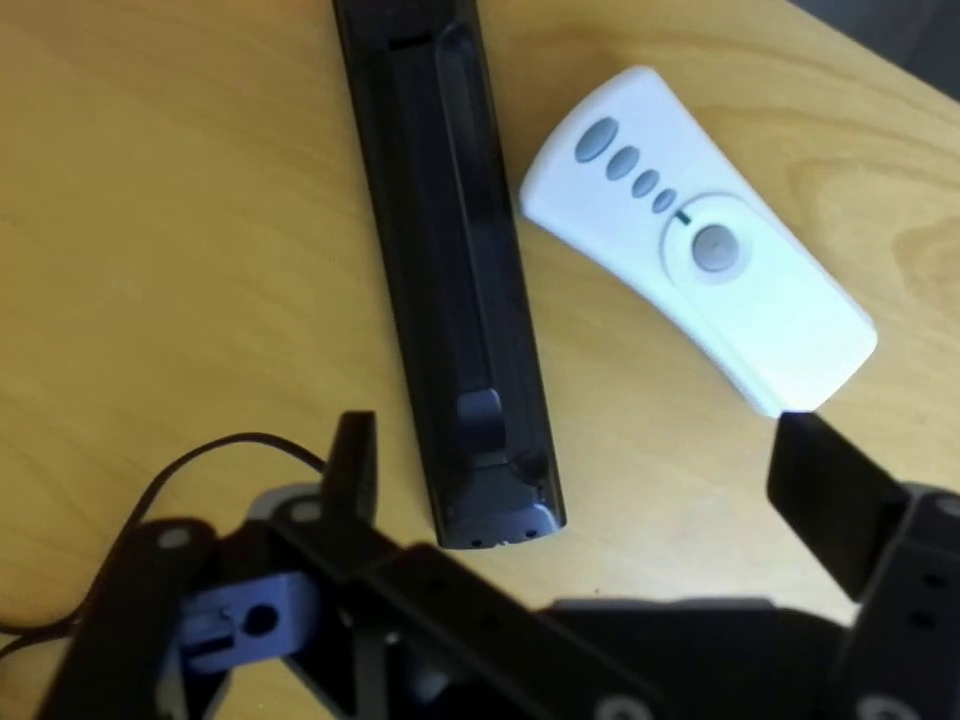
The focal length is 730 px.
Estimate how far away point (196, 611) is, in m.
0.10
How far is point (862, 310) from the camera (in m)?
0.25
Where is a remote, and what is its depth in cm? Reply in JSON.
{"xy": [636, 191], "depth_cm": 23.7}
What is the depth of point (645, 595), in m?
0.29
